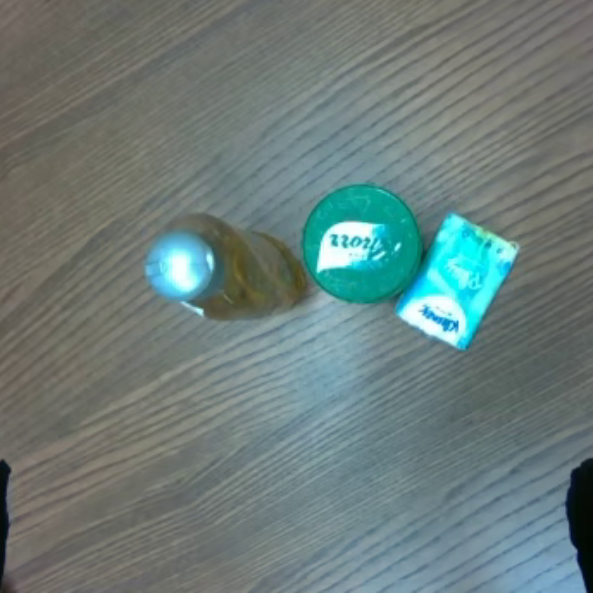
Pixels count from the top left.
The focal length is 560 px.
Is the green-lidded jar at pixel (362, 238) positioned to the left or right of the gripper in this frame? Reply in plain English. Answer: To center on the green-lidded jar at pixel (362, 238), the arm must translate right.
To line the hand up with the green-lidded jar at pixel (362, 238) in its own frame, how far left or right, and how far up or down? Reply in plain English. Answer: The in-plane displacement from the gripper axis to the green-lidded jar at pixel (362, 238) amounts to 0.031 m to the right and 0.032 m down.
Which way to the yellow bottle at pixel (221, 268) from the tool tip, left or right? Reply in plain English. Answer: From the hand's current position, the yellow bottle at pixel (221, 268) is to the left.
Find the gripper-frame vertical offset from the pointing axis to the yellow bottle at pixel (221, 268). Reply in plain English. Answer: The up/down move of the end effector in its own frame that lines it up with the yellow bottle at pixel (221, 268) is 0.023 m down.
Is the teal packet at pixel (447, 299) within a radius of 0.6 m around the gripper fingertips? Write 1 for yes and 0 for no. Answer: 1
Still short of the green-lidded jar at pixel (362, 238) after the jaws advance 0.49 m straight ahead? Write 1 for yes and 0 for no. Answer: 0
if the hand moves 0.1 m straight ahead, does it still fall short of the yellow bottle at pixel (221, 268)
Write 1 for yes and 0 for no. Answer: 1
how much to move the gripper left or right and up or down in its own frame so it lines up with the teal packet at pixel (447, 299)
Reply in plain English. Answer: The alignment correction needed for the teal packet at pixel (447, 299) in the gripper frame is 0.089 m to the right and 0.083 m down.
